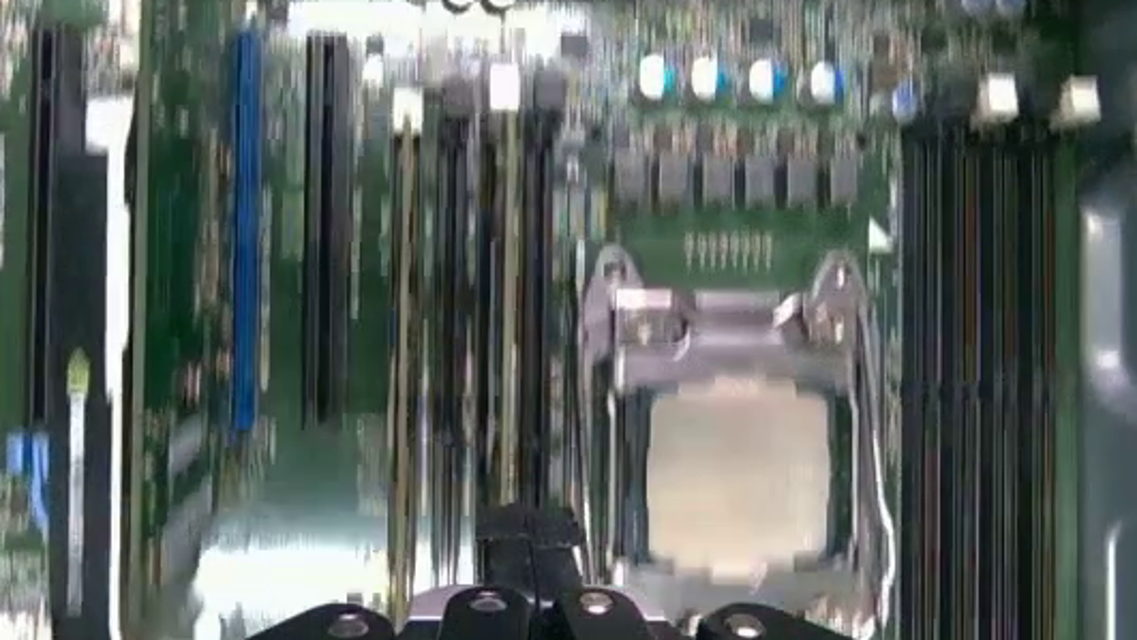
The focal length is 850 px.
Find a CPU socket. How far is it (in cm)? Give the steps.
Pixel: (729, 427)
Edges: (581, 442), (881, 442)
Size in pixels = 881 - 581 = 300 px
Real size ≈ 7.3 cm
Distance = focal length * real size / size in pixels = 850 * 7.3 / 300 = 20.7 cm
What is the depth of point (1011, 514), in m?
0.206
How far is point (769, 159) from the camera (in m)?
0.202
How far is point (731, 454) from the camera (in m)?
0.196
